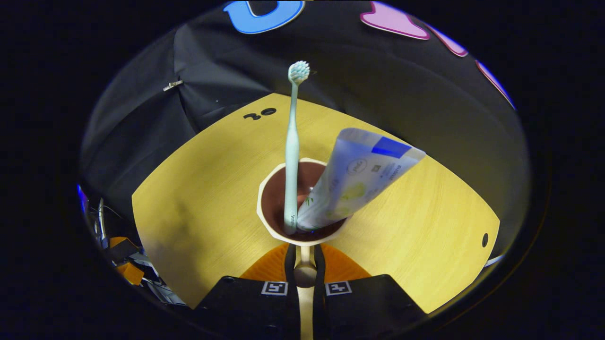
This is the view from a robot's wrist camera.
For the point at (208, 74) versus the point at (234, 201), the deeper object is the point at (208, 74).
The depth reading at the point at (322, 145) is 13.8 inches.
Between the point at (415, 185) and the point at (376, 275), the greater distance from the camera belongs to the point at (415, 185).
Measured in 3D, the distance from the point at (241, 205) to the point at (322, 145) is 9.1 inches.
